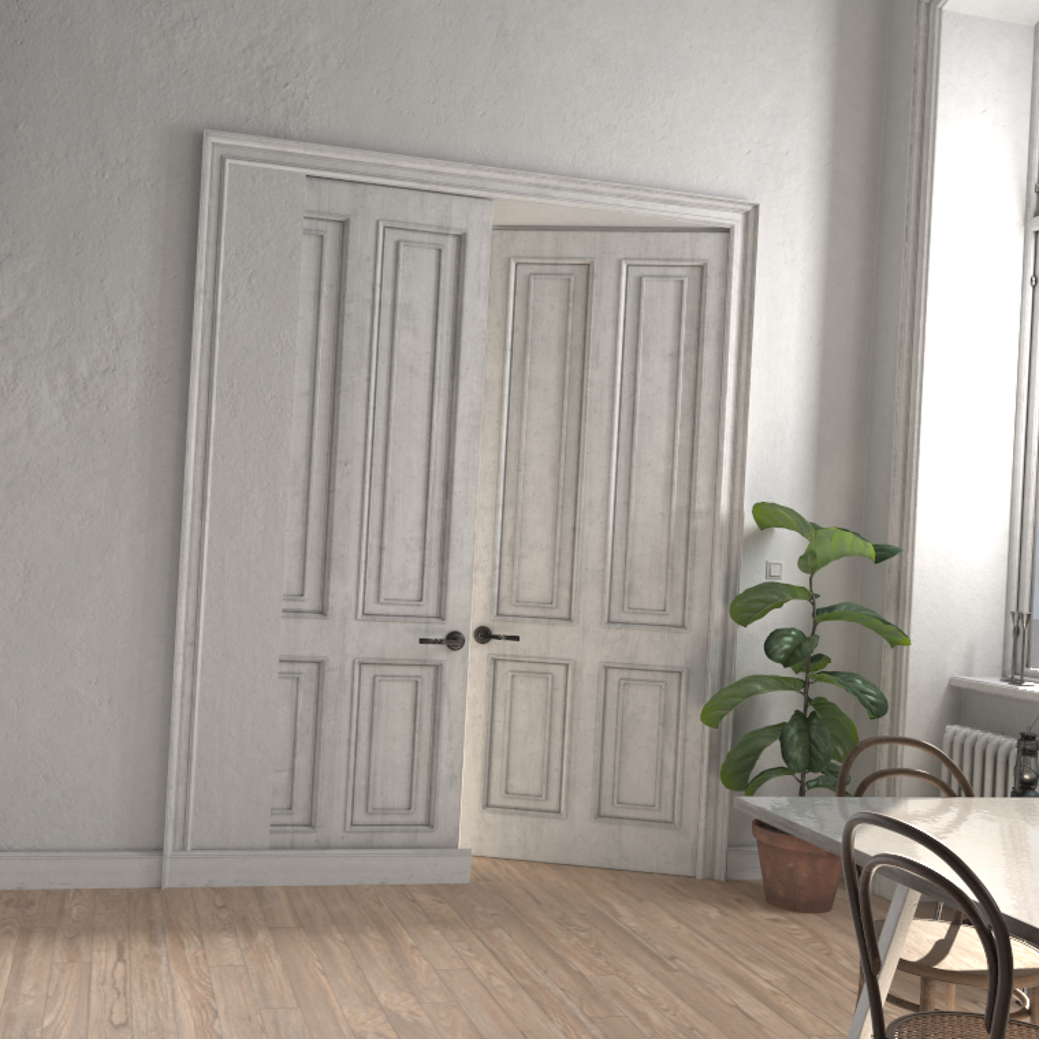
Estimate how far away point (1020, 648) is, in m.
4.792
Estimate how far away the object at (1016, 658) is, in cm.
496.7
